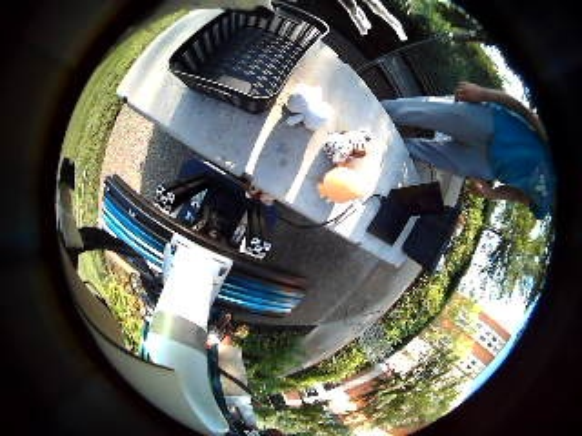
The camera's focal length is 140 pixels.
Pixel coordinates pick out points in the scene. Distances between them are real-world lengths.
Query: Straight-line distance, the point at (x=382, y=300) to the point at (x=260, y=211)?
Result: Around 341.8 cm.
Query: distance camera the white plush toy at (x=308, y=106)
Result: Around 31.9 cm.
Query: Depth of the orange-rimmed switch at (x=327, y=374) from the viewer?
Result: Not in the image.
